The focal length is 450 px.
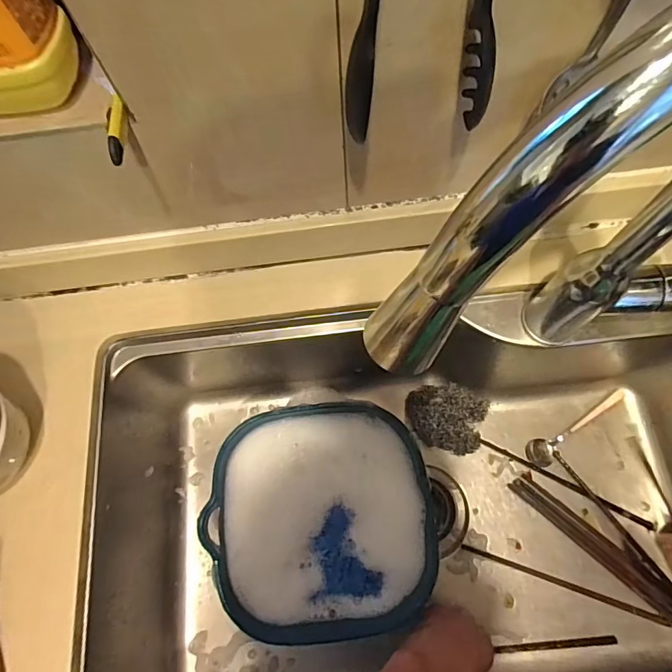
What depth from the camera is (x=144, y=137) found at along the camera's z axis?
33.5 cm

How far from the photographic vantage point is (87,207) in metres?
0.433

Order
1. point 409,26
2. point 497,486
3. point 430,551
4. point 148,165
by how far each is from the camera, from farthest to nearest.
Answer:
point 497,486, point 430,551, point 148,165, point 409,26

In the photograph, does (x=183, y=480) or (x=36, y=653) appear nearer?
(x=36, y=653)

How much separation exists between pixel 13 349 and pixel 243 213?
11.32 inches

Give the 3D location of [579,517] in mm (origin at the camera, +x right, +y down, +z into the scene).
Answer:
(312, 233, 579)

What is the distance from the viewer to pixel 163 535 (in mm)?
585

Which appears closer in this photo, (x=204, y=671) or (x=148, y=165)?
(x=148, y=165)

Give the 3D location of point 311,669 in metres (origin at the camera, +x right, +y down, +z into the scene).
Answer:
(-0.031, 0.410, 0.556)

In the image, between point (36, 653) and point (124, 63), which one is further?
point (36, 653)

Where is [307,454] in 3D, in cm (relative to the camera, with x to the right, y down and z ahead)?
(-3.5, 14.7, 56.5)

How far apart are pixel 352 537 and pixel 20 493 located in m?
0.351

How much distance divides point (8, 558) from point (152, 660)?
21.2 centimetres

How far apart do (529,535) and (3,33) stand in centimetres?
69.8

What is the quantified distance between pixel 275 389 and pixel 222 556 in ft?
0.755

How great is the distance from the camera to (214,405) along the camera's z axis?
0.653 m

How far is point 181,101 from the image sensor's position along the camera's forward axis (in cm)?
31.2

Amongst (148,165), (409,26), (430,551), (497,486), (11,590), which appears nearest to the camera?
(409,26)

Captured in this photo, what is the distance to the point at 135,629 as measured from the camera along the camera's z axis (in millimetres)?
518

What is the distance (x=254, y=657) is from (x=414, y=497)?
0.275 m

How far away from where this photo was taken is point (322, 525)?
1.789ft

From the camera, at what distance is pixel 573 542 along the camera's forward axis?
22.55 inches

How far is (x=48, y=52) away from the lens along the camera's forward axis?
0.949 ft
